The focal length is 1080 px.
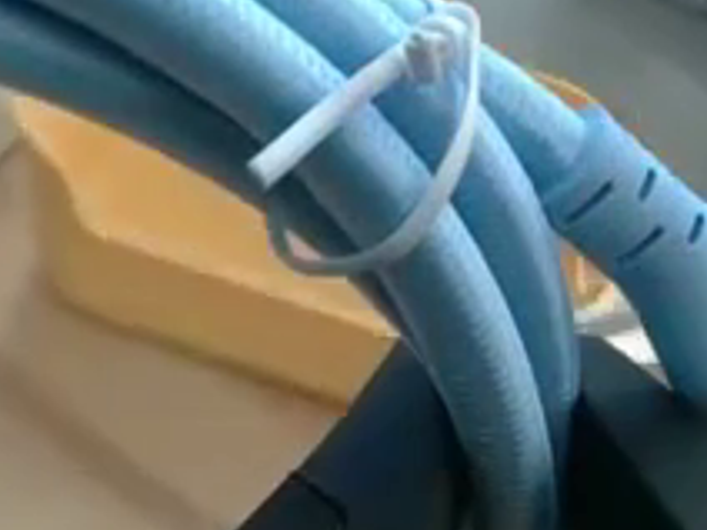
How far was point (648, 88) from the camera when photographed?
2486mm

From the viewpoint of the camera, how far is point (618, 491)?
0.284ft

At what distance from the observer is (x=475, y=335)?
0.267ft

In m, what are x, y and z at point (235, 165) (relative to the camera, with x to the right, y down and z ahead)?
(-0.008, -0.007, 0.078)

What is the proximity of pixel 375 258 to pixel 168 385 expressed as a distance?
0.307 m

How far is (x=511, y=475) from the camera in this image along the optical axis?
85 millimetres

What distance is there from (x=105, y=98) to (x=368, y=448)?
3.2 centimetres

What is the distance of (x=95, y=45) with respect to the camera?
74 millimetres

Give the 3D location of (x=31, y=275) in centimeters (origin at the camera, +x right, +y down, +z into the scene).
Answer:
(-11.4, 0.3, 39.5)

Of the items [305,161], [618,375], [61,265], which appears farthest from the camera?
[61,265]

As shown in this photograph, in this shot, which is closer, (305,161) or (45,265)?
(305,161)

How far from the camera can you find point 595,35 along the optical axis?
259.5cm

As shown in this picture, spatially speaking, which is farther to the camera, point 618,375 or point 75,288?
point 75,288

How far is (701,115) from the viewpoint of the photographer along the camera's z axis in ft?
8.064

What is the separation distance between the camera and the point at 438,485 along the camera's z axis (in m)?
0.076

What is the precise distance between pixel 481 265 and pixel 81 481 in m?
0.282

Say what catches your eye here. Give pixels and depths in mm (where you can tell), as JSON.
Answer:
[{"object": "white zip tie", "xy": [351, 108]}, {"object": "blue coil", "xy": [488, 338], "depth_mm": 82}]

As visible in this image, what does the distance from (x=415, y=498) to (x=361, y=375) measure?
29.3 centimetres
